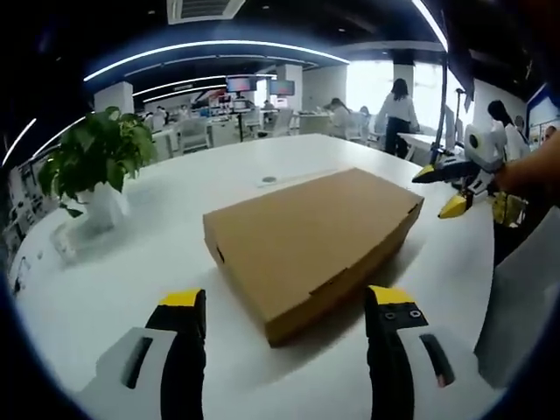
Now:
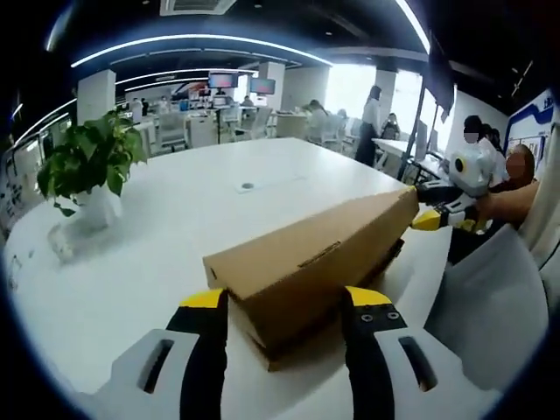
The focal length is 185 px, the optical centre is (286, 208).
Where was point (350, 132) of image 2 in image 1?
[374, 129]
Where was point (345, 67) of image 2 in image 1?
[362, 64]
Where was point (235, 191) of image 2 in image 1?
[255, 185]
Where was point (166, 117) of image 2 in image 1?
[186, 123]
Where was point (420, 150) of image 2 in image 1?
[449, 139]
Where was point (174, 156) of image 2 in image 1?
[191, 156]
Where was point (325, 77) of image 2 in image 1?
[344, 75]
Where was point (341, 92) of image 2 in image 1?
[361, 89]
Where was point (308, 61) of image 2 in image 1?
[324, 61]
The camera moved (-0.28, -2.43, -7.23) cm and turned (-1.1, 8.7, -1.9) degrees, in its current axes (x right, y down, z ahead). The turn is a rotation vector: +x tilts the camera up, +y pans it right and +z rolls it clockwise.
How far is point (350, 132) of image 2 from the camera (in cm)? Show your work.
Match in image 1: (374, 129)
Lens distortion: too large to triangulate
Depth by eye ≈ 445.5 cm
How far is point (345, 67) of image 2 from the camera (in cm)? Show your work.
Match in image 1: (362, 64)
Lens distortion: too large to triangulate
Depth by eye ≈ 417.9 cm
